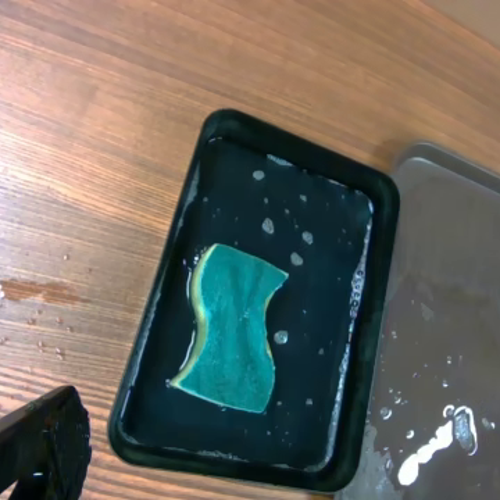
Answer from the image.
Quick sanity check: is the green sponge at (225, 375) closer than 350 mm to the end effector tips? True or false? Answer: true
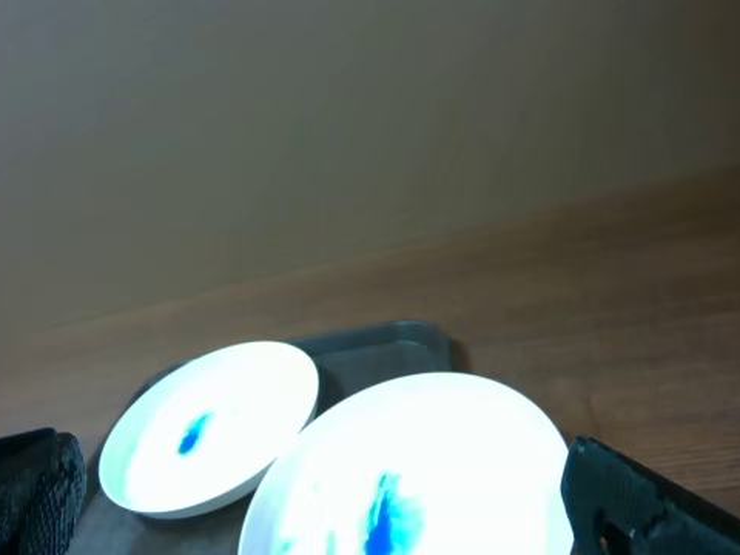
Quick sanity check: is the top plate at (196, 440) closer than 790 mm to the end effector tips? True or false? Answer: true
